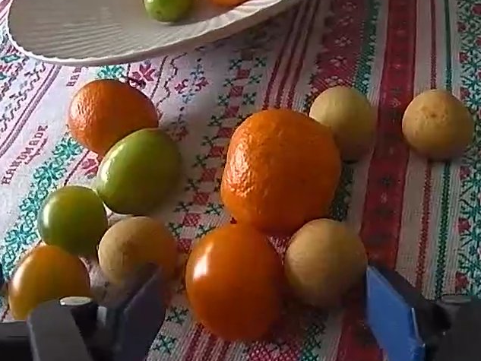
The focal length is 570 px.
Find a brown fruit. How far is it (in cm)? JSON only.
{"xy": [324, 261], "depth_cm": 15.8}
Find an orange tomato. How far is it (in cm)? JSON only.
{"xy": [235, 281], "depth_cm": 15.7}
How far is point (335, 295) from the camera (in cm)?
15.9
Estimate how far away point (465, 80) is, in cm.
21.9
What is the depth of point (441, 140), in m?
0.184
